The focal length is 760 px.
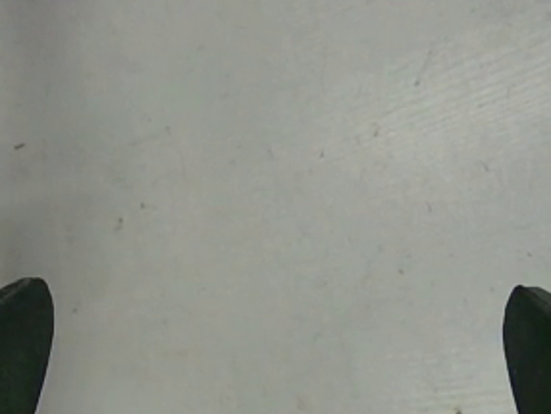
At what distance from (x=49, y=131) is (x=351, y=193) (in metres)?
0.250

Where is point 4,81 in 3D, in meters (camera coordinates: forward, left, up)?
(0.582, 0.207, 0.096)

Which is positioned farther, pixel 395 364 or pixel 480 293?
pixel 395 364

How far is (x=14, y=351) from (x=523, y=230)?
1.019ft

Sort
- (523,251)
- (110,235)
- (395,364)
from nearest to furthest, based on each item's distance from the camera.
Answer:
(523,251) < (395,364) < (110,235)

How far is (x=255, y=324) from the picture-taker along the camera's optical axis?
483 mm

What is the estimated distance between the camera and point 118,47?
51.9cm

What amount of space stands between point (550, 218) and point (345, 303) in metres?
0.129

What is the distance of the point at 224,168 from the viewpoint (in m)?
0.483

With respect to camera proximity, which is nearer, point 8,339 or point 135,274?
point 8,339

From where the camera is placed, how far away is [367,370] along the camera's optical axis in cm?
44.6

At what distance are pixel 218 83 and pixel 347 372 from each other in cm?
19.5

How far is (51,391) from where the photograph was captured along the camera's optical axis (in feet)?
1.944

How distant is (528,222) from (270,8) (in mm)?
195

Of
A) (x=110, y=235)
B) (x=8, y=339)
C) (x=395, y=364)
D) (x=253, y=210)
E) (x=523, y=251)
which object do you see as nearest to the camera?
(x=8, y=339)

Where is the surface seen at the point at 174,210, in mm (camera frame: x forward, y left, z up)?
(508, 67, -3)

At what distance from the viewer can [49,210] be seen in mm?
572

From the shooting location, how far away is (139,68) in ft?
1.674

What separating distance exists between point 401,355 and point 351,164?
11.3cm

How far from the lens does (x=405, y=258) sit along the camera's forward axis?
42.5 cm

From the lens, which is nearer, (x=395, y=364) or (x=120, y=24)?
(x=395, y=364)

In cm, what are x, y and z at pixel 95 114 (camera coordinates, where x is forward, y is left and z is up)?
(53.6, 12.7, 6.5)

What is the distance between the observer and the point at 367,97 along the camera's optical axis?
16.79 inches
